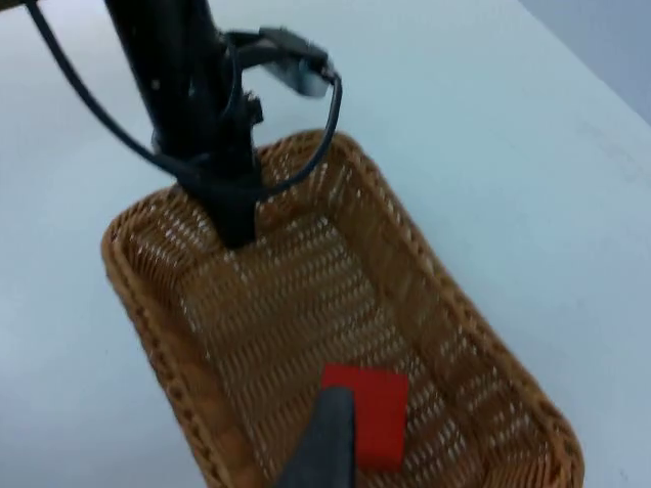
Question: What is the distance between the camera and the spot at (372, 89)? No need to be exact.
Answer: 66 centimeters

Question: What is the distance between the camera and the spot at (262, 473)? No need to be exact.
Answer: 43 centimeters

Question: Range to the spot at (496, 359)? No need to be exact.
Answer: 42 centimeters

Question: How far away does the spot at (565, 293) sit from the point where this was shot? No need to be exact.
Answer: 55 centimeters

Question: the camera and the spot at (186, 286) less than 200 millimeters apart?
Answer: no

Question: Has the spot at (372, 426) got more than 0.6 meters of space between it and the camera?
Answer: no

